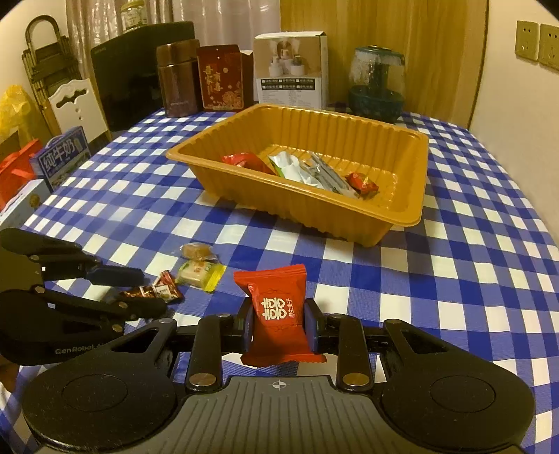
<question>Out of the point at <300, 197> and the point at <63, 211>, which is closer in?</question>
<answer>the point at <300, 197></answer>
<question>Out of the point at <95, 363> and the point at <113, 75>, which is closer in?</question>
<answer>the point at <95, 363></answer>
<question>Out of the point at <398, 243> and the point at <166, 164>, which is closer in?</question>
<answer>the point at <398, 243></answer>
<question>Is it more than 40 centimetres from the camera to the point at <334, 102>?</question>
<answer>yes</answer>
